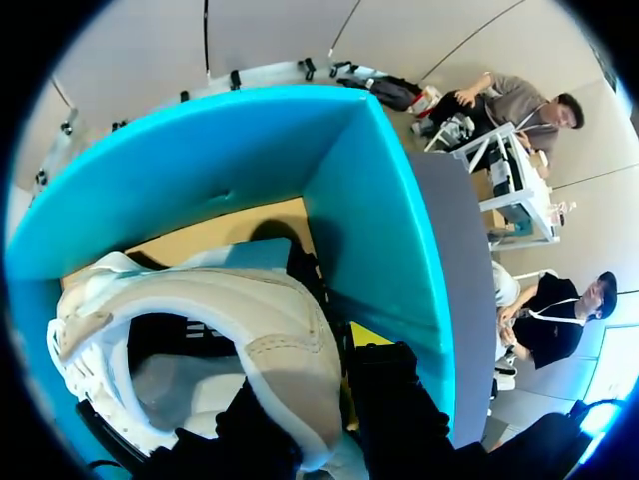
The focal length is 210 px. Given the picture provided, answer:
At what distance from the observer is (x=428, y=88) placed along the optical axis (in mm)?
1224

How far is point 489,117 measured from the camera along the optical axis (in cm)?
87.0

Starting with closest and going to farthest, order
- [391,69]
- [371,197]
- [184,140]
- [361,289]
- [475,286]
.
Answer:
[184,140]
[371,197]
[361,289]
[475,286]
[391,69]

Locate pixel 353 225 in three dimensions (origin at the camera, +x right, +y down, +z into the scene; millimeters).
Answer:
(11, -11, 116)

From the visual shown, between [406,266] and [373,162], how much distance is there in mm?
46

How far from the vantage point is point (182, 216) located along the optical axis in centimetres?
13.4

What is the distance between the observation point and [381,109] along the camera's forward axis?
0.075 m

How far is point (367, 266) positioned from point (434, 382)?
73 mm

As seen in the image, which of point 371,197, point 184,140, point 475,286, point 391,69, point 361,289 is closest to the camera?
point 184,140

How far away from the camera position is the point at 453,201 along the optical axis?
289 millimetres

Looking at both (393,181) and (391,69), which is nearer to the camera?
(393,181)

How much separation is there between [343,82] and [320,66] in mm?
220

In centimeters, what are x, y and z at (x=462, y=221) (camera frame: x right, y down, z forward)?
(20.8, -4.0, 29.2)

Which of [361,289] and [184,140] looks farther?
[361,289]

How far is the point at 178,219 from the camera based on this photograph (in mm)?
136

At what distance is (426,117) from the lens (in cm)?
126.3

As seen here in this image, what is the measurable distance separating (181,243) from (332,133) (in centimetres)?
16.0

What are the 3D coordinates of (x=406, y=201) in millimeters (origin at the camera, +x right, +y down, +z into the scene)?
(27, -17, 74)

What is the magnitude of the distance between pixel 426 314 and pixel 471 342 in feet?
1.024

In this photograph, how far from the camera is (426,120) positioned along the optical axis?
1250mm

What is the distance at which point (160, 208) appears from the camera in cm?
10.6

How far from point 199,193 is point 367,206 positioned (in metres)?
0.105
